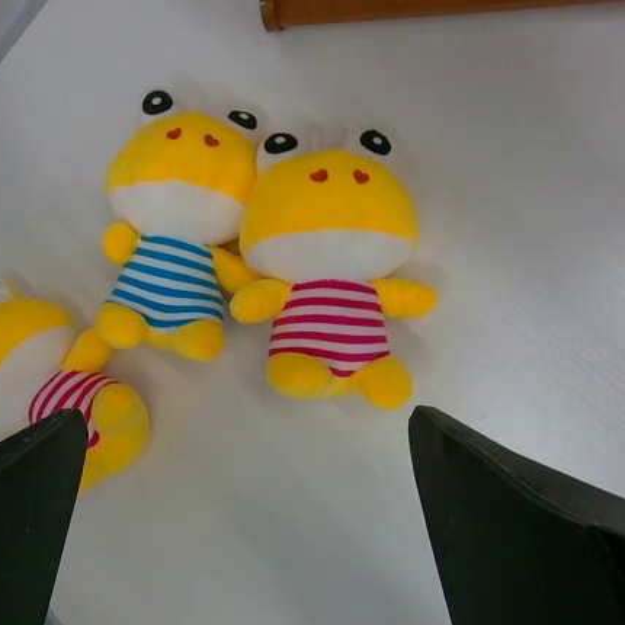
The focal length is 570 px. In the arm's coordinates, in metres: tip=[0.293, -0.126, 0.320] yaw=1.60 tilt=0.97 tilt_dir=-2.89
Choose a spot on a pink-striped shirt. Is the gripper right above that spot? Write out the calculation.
Pink-striped shirt: pixel (332, 320)
Spot straight below the gripper: (365, 401)
Error right in the picture ≈ -0.018 m
Error up in the picture ≈ 0.054 m
Picture right, in the arm's axes = (cos(yaw), sin(yaw)) = (cos(1.60), sin(1.60)) = (-0.029, 1.000)
Picture up, in the arm's axes = (-sin(yaw), cos(yaw)) = (-1.000, -0.029)
Move = error right · picture right + error up · picture up = -0.018 · (-0.029, 1.000) + 0.054 · (-1.000, -0.029) = (-0.053, -0.020) m
Goal = tip + move = (0.293, -0.126) + (-0.053, -0.020) = (0.240, -0.146) m
Distance to move = √((-0.053)² + (-0.020)²) = 0.057 m
Lined up (within 0.02 m)? 0.057 ≥ 0.02, so no
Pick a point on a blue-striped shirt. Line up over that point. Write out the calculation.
Blue-striped shirt: pixel (167, 282)
Spot straight below the gripper: (365, 401)
Error right in the picture ≈ -0.138 m
Error up in the picture ≈ 0.086 m
Picture right, in the arm's axes = (cos(yaw), sin(yaw)) = (cos(1.60), sin(1.60)) = (-0.029, 1.000)
Picture up, in the arm's axes = (-sin(yaw), cos(yaw)) = (-1.000, -0.029)
Move = error right · picture right + error up · picture up = -0.138 · (-0.029, 1.000) + 0.086 · (-1.000, -0.029) = (-0.082, -0.140) m
Goal = tip + move = (0.293, -0.126) + (-0.082, -0.140) = (0.211, -0.266) m
Distance to move = √((-0.082)² + (-0.140)²) = 0.162 m
Already lined up (within 0.02 m)? 0.162 ≥ 0.02, so no
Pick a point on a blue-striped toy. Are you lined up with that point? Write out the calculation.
Blue-striped toy: pixel (180, 180)
Spot straight below the gripper: (365, 401)
Error right in the picture ≈ -0.118 m
Error up in the picture ≈ 0.152 m
Picture right, in the arm's axes = (cos(yaw), sin(yaw)) = (cos(1.60), sin(1.60)) = (-0.029, 1.000)
Picture up, in the arm's axes = (-sin(yaw), cos(yaw)) = (-1.000, -0.029)
Move = error right · picture right + error up · picture up = -0.118 · (-0.029, 1.000) + 0.152 · (-1.000, -0.029) = (-0.149, -0.122) m
Goal = tip + move = (0.293, -0.126) + (-0.149, -0.122) = (0.144, -0.248) m
Distance to move = √((-0.149)² + (-0.122)²) = 0.193 m
Lined up (within 0.02 m)? 0.193 ≥ 0.02, so no
